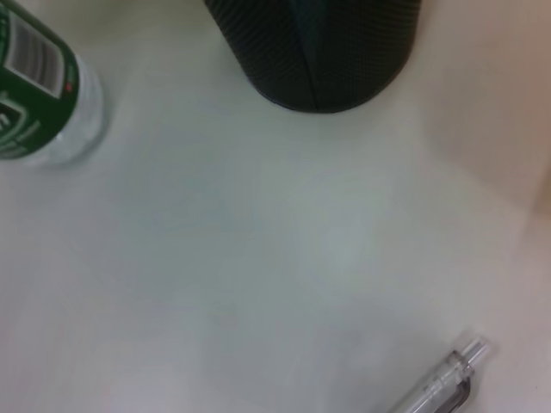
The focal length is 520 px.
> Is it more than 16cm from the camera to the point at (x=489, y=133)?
yes
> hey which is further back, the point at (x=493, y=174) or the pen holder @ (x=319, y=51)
The farther one is the point at (x=493, y=174).
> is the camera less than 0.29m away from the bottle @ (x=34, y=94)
yes
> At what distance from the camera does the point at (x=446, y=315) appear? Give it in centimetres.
It's about 20.4cm away.
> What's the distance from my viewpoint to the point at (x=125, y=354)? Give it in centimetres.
22.2cm.
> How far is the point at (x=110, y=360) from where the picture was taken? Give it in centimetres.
Around 22.3cm.
